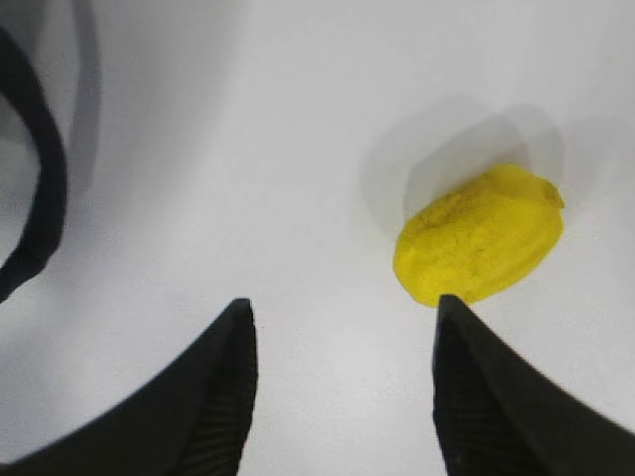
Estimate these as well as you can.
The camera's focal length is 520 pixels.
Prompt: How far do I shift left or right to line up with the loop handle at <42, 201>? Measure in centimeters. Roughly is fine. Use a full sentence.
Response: The off-center distance of the loop handle at <42, 201> from the gripper centerline is 15 centimeters to the left.

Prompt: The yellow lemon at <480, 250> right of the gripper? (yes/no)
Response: Yes.

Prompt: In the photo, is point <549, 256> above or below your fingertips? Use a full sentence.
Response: In the photo, point <549, 256> is above the fingertips.

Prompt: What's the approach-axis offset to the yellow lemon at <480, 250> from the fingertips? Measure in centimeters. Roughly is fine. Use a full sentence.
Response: For the fingertips to be even with the yellow lemon at <480, 250>, the arm must advance 8 centimeters.

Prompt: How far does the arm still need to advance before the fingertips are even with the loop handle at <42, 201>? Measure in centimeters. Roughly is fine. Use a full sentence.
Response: Looking down the gripper's axis, the fingertips are behind the loop handle at <42, 201> by 16 centimeters.

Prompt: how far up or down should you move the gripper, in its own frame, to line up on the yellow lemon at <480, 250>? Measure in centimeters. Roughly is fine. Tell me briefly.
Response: It's 2 centimeters down.

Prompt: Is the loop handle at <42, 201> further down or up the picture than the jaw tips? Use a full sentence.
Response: In the picture, the loop handle at <42, 201> appears further up.

